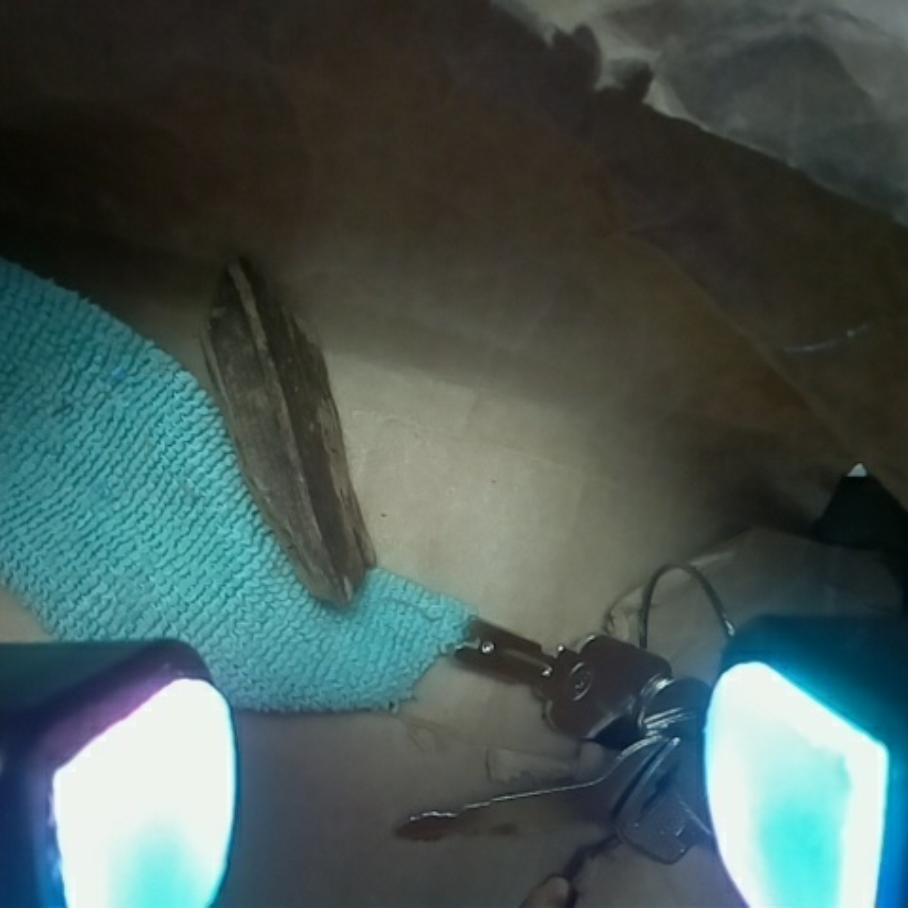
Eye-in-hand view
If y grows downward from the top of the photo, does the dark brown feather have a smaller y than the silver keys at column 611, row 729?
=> Yes.
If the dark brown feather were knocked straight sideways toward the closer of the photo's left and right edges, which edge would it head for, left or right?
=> Left.
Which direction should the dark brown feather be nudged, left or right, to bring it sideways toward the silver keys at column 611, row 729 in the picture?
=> Right.
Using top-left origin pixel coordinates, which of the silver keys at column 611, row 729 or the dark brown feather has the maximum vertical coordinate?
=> The silver keys.
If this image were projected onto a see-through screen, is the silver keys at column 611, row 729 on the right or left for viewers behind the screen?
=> Left.
